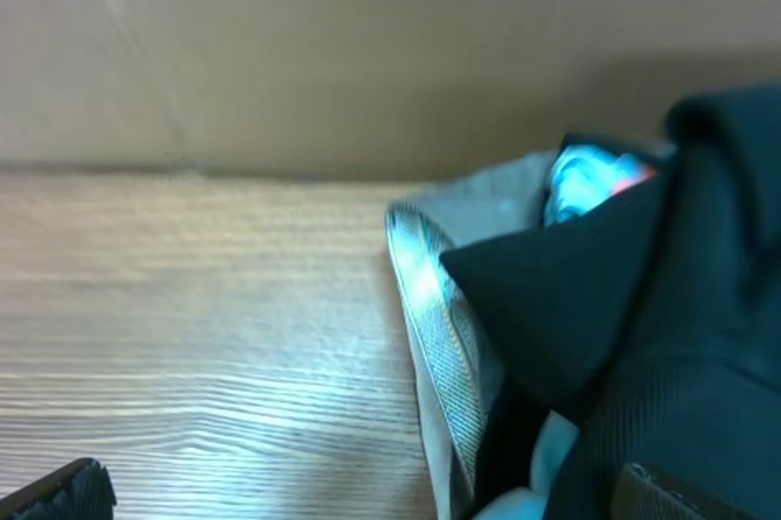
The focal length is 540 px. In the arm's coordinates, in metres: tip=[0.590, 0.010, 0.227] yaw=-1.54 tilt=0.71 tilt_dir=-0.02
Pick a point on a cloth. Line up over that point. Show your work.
Cloth: pixel (686, 313)
Spot straight below the gripper: (346, 461)
Gap right in the picture: about 0.085 m
Gap up in the picture: about 0.040 m
Picture right, in the arm's axes = (cos(yaw), sin(yaw)) = (cos(-1.54), sin(-1.54)) = (0.031, -1.000)
Picture up, in the arm's axes = (-sin(yaw), cos(yaw)) = (1.000, 0.031)
Move = gap right * picture right + gap up * picture up = 0.085 * (0.031, -1.000) + 0.040 * (1.000, 0.031) = (0.043, -0.084) m
Goal = tip + move = (0.590, 0.010) + (0.043, -0.084) = (0.633, -0.074) m
Length of the move = sqrt(0.043^2 + (-0.084)^2) = 0.094 m
Already lined up (within 0.02 m)? 0.094 >= 0.02, so no
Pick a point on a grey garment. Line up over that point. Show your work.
Grey garment: pixel (485, 206)
Spot straight below the gripper: (346, 461)
Gap right in the picture: about 0.062 m
Gap up in the picture: about 0.114 m
Picture right, in the arm's axes = (cos(yaw), sin(yaw)) = (cos(-1.54), sin(-1.54)) = (0.031, -1.000)
Picture up, in the arm's axes = (-sin(yaw), cos(yaw)) = (1.000, 0.031)
Move = gap right * picture right + gap up * picture up = 0.062 * (0.031, -1.000) + 0.114 * (1.000, 0.031) = (0.116, -0.058) m
Goal = tip + move = (0.590, 0.010) + (0.116, -0.058) = (0.706, -0.048) m
Length of the move = sqrt(0.116^2 + (-0.058)^2) = 0.130 m
Already lined up (within 0.02 m)? 0.130 >= 0.02, so no
